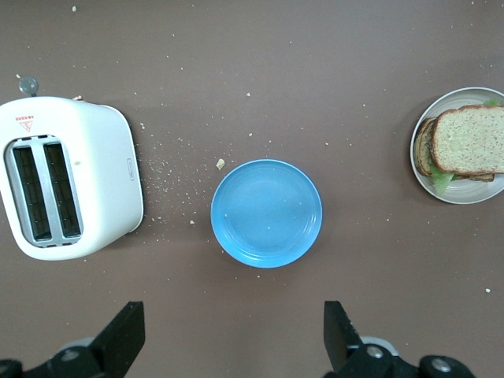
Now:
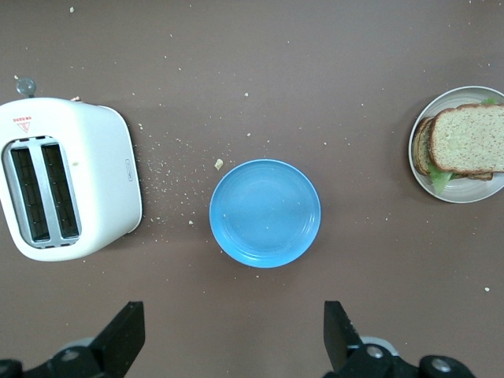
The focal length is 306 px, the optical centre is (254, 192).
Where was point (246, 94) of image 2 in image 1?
[248, 94]
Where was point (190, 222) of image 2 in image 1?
[192, 222]
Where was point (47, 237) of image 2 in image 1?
[49, 236]
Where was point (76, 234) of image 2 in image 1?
[78, 233]
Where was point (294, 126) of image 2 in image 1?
[295, 126]
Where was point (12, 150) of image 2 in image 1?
[14, 148]
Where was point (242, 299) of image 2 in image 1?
[243, 299]
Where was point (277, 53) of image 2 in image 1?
[279, 53]
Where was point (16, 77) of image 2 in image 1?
[18, 76]
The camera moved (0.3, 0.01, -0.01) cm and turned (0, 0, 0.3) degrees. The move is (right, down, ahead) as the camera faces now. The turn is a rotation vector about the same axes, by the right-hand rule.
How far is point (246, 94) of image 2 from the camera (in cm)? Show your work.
Match in image 1: (248, 94)
Lens distortion: small
Corrected for the turn = (248, 94) rotated by (0, 0, -0.3) degrees = (247, 94)
Parallax in x = 247 − 246 = 1 px, too small to triangulate
Estimated depth ≈ 53.1 cm
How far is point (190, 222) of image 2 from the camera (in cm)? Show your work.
Match in image 1: (192, 222)
Lens distortion: small
Corrected for the turn = (192, 222) rotated by (0, 0, -0.3) degrees = (192, 222)
Parallax in x = 192 − 190 = 2 px, too small to triangulate
Estimated depth ≈ 57.1 cm
